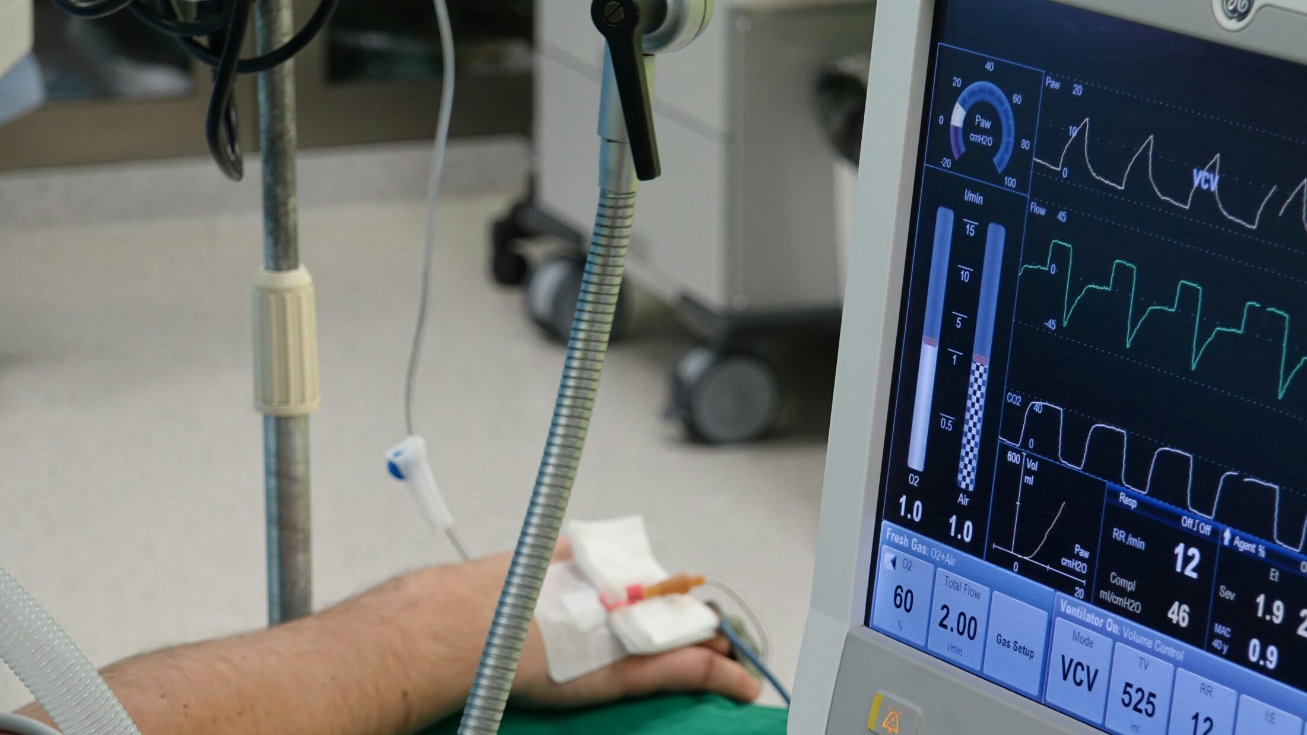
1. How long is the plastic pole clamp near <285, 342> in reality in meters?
~0.09 m
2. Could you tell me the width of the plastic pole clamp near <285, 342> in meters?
~0.04 m
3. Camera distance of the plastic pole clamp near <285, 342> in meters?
~1.47 m
